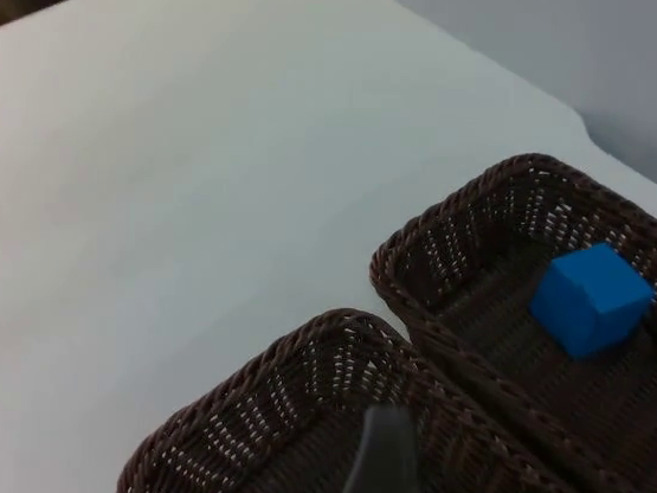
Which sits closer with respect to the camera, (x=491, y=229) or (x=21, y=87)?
(x=491, y=229)

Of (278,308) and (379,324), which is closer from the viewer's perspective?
(379,324)

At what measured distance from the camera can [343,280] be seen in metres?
0.557

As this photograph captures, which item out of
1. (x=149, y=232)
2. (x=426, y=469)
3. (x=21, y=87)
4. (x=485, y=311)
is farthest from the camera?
(x=21, y=87)

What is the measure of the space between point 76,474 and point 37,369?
8.8 cm

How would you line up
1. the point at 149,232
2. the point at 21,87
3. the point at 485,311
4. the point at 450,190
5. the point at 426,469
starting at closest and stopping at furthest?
the point at 426,469, the point at 485,311, the point at 149,232, the point at 450,190, the point at 21,87

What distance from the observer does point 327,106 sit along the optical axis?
69.7 centimetres

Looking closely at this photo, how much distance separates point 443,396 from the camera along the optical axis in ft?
1.382

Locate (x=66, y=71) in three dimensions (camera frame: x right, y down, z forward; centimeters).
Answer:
(-25.9, -17.3, 72.2)

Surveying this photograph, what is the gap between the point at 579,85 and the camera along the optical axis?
2.247 ft

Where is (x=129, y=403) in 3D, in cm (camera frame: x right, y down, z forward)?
(-13.3, 10.5, 48.3)

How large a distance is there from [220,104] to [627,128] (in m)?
0.377

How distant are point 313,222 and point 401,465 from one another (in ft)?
1.660

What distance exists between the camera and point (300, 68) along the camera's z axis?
2.415 feet

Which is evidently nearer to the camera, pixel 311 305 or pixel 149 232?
pixel 311 305

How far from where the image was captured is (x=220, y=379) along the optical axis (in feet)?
1.629

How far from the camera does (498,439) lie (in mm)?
406

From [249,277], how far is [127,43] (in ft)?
1.122

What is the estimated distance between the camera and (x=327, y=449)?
449 millimetres

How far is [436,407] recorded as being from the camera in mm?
425

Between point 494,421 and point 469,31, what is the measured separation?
473 mm

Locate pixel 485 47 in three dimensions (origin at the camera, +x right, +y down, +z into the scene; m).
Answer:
(0.161, -0.203, 0.749)

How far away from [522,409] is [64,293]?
1.117 feet
